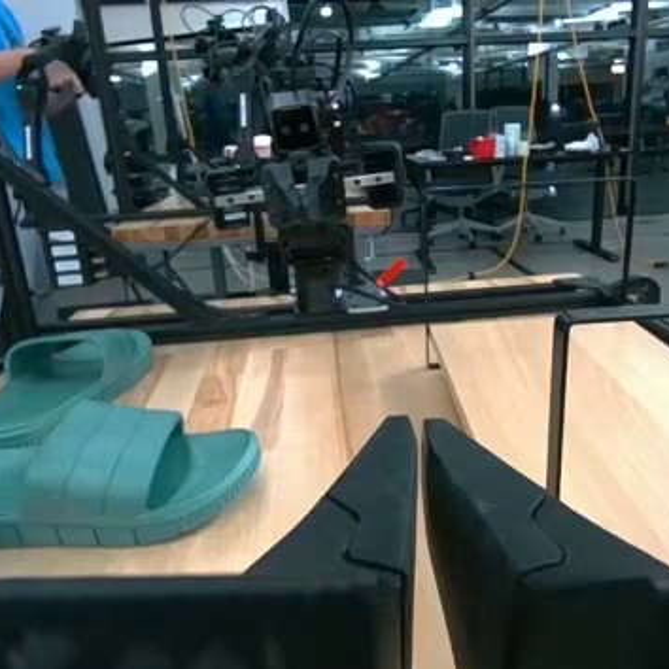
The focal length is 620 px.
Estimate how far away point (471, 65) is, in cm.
444.7
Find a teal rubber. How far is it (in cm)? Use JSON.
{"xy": [125, 480], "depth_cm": 37.8}
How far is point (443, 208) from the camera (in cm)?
493.8
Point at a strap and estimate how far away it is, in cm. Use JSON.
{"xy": [87, 480], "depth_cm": 37.5}
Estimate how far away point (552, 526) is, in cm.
6.9
